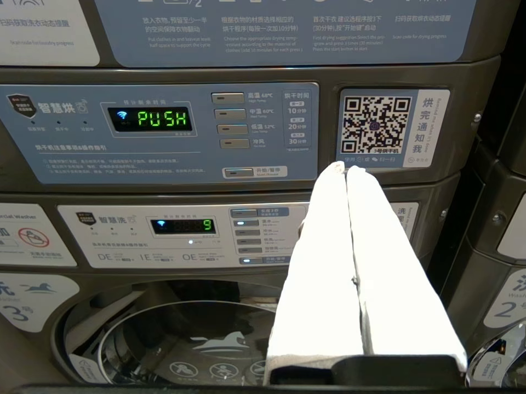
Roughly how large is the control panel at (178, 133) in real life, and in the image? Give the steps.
Physical size ≈ 28.9 cm
Edge pixels: (10, 135), (317, 132)
Size in pixels = sqrt((317 - 10)^2 + (135 - 132)^2) = 307 px
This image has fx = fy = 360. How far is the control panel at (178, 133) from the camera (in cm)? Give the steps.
Depth = focal length * physical size / size in pixels = 360 * 28.9 / 307 = 33.9 cm
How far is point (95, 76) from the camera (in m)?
0.295
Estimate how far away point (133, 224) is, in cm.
40.8
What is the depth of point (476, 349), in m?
0.633
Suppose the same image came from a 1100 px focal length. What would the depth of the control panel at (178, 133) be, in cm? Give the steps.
Depth = focal length * physical size / size in pixels = 1100 * 28.9 / 307 = 103.6 cm
